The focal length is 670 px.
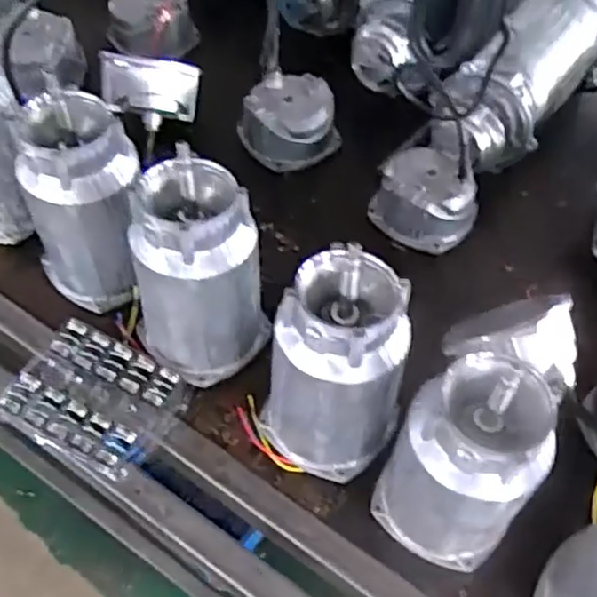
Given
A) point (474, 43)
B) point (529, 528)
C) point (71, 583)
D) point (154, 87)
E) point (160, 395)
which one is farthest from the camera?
point (71, 583)

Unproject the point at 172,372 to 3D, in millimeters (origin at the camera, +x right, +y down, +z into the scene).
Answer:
(-137, 83, 740)

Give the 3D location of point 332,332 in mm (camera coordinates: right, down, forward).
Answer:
(29, 29, 551)

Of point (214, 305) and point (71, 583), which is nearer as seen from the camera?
point (214, 305)

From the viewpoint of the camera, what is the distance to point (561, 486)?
66.4 cm

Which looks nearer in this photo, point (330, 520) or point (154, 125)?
point (330, 520)

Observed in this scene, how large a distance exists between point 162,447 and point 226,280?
0.644ft

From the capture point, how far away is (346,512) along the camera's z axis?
66.3cm

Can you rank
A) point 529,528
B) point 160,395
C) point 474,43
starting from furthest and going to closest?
point 160,395 > point 529,528 > point 474,43

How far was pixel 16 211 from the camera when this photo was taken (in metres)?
0.859

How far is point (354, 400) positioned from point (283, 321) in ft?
0.312

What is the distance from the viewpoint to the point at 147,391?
2.378 feet

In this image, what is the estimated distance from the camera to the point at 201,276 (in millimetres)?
630

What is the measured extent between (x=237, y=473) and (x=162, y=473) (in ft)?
0.276

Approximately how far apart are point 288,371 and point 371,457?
152 millimetres

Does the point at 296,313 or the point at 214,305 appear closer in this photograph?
the point at 296,313

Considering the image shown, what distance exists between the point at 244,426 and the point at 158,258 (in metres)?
0.204

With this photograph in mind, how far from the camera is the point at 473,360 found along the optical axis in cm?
50.8

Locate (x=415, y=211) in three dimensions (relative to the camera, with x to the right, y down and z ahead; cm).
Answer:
(14.8, -10.6, 85.6)

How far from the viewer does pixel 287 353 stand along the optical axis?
585mm

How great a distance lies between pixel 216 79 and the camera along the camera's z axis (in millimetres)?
1197

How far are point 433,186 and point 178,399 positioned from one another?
0.433 m

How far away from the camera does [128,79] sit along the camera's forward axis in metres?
0.939
